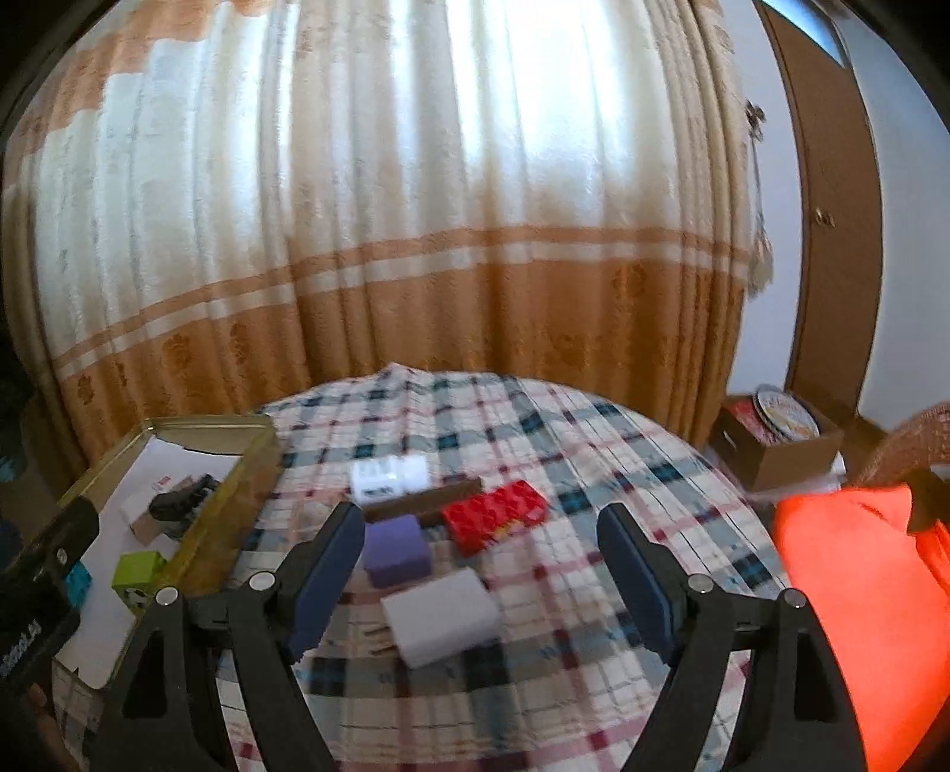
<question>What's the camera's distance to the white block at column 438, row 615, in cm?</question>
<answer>About 15.4 cm.</answer>
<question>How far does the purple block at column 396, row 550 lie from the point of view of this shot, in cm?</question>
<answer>About 19.9 cm.</answer>
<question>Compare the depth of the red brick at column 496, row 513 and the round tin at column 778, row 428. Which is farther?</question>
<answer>The round tin.</answer>
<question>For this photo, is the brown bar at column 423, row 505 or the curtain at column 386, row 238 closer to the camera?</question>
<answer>The brown bar.</answer>
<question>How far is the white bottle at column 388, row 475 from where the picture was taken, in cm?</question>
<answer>About 24.8 cm.</answer>
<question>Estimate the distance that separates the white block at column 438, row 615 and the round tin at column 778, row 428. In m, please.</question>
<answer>About 0.952 m.</answer>
